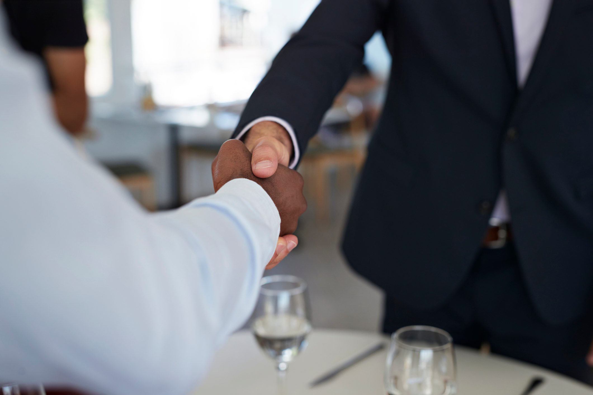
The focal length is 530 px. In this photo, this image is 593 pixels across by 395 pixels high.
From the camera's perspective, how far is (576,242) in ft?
3.42

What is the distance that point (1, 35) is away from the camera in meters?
0.31

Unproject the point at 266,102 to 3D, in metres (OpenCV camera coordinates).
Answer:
(-0.05, -0.15, 0.86)

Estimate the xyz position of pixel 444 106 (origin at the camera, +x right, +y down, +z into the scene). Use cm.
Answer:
(30, -18, 106)

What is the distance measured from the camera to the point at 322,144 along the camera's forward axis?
4.90m

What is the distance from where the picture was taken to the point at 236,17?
225 inches

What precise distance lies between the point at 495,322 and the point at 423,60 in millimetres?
554

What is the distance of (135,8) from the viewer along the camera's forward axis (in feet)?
15.5

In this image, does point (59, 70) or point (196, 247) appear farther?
point (59, 70)

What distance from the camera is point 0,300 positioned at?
0.88 feet

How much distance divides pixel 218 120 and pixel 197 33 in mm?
1473

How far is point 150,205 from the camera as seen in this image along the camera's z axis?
4062 mm

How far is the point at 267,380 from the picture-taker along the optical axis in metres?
0.80

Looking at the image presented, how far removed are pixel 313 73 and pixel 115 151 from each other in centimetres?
408

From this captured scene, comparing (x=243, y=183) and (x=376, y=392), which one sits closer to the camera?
(x=243, y=183)

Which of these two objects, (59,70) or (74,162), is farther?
(59,70)

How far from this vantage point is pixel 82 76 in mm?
1635

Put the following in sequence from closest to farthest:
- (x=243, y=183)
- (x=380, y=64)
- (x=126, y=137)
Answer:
(x=243, y=183)
(x=126, y=137)
(x=380, y=64)

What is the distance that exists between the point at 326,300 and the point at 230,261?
2.77 m

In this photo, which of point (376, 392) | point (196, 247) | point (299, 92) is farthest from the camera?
point (299, 92)

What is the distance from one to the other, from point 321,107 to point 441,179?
1.05 feet

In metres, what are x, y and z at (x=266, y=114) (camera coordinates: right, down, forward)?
(-0.05, -0.13, 0.84)

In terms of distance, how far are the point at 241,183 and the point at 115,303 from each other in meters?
0.19
